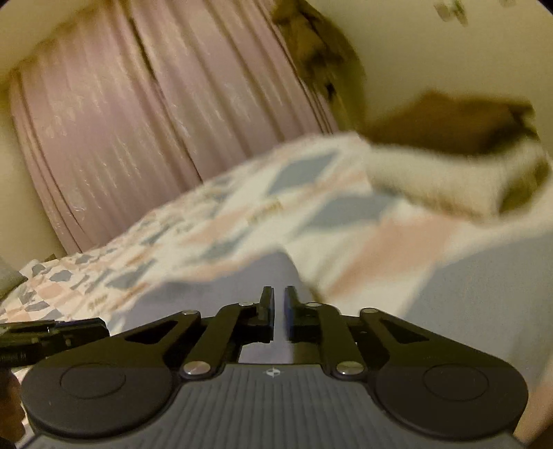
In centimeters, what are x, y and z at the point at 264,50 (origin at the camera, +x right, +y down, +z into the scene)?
(-8.2, -141.6, 161.2)

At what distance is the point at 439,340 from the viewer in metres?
0.061

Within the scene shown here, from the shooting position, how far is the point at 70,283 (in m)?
0.828

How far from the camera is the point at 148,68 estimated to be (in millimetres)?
1478

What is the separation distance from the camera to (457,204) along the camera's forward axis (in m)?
0.221

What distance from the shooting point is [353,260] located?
0.265 metres

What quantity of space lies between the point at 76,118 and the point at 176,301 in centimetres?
218.0

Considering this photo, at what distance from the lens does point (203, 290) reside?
0.832ft

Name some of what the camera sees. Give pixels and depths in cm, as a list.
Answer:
- pink pleated curtain (155,121): 163.5 cm

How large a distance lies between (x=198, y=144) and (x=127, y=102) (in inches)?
27.37

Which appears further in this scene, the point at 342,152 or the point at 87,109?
the point at 87,109

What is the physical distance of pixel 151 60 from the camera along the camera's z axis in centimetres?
146.2

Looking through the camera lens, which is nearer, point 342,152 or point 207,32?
point 342,152

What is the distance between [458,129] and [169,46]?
6.806 ft

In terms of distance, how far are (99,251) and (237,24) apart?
1.876 metres

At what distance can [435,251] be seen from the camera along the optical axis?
191 mm

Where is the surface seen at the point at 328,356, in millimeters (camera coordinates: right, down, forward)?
(14, 32, 63)

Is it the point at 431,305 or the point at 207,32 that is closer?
the point at 431,305
